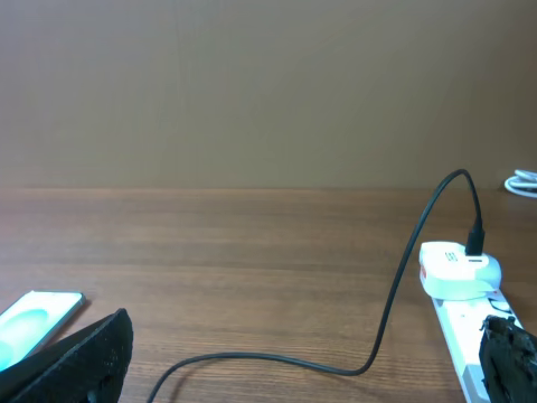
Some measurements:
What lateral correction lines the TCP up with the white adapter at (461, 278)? Right by 5.5 in.
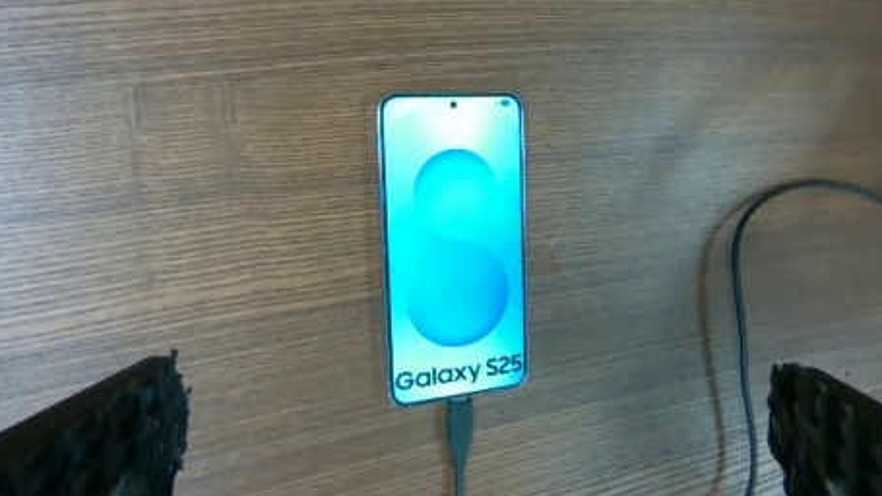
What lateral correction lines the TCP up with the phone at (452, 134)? Left by 0.7 in.
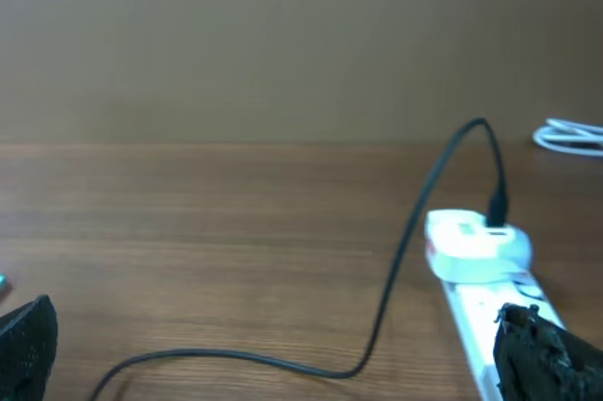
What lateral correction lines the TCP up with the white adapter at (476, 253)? Right by 5.6 in.
